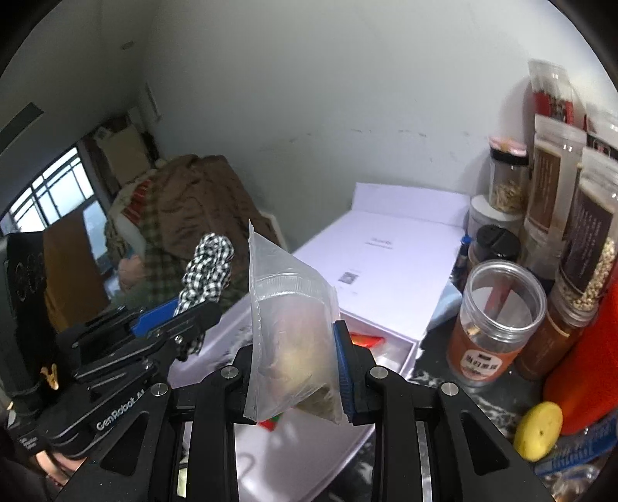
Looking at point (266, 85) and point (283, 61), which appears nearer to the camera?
point (283, 61)

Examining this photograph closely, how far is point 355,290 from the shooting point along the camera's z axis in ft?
0.874

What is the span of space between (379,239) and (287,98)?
400 millimetres

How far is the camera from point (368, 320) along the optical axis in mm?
229

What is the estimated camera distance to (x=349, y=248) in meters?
0.337

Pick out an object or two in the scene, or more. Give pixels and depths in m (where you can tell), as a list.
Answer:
- lid [390, 255]: 0.300 m
- small yellow ball [539, 431]
- orange label [465, 351]: 0.174 m
- red wrapper [367, 342]
- clear plastic pouch [292, 328]

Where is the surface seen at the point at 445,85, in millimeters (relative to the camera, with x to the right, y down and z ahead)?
(198, -252, 220)

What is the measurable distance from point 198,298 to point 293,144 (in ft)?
1.700

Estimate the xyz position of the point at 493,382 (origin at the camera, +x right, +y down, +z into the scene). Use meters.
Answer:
(0.206, 0.130, 0.175)

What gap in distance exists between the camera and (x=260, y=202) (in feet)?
2.875

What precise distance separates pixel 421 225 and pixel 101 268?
3.819 meters

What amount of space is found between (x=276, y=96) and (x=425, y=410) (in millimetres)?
629

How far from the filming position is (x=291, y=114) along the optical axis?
1.587 feet

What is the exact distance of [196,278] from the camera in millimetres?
151

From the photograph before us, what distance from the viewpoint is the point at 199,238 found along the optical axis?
27.60 inches

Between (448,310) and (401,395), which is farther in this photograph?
(448,310)

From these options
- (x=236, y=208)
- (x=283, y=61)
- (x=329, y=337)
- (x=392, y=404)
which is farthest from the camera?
(x=236, y=208)

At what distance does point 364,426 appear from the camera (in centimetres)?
19.1
